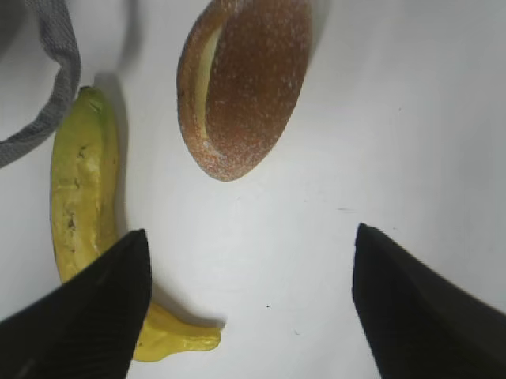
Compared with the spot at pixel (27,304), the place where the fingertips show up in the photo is higher.
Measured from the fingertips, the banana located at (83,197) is 173 mm away.
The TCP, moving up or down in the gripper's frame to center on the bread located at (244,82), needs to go 34 mm up.
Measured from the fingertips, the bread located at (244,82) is 107 mm away.
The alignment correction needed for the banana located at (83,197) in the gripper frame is 107 mm to the left and 45 mm down.
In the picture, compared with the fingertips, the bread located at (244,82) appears higher.
